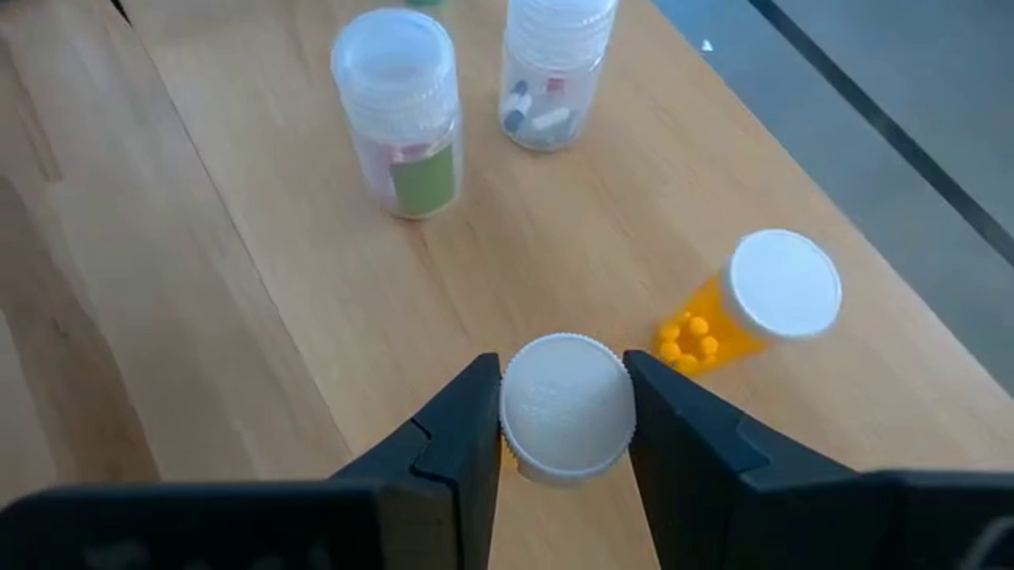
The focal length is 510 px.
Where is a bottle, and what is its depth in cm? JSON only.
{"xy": [558, 30], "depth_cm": 14.6}
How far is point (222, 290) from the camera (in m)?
0.317
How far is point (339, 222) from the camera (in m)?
0.177
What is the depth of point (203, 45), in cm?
19.9
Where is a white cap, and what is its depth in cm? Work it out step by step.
Location: (567, 388)
Endpoints: (555, 334), (579, 481)
Apparent size = sqrt((579 - 555)^2 + (481 - 334)^2) = 149 px
Physical size: about 2.7 cm
Depth = focal length * physical size / apparent size = 510 * 2.7 / 149 = 9.2 cm
